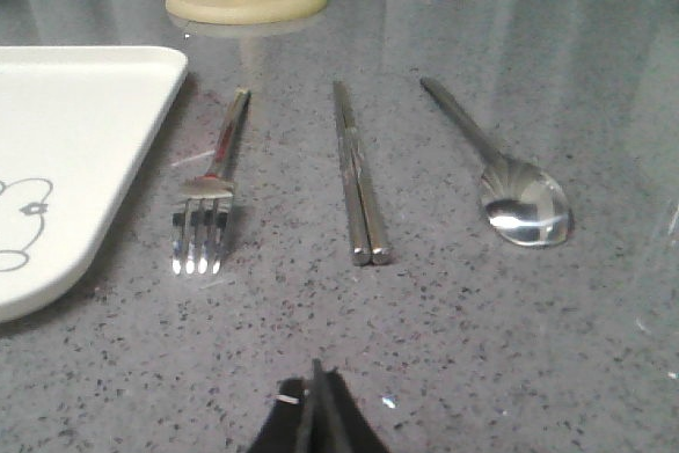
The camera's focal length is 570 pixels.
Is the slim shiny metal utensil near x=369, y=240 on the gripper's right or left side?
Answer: Right.
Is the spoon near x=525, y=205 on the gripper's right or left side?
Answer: Right.
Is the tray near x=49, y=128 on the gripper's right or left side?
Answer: Left.
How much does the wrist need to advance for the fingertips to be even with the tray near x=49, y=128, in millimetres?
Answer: About 226 mm.
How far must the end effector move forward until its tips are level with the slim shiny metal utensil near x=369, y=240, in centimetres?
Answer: About 11.7 cm.
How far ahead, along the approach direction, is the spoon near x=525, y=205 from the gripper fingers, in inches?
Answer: About 5.6 in.
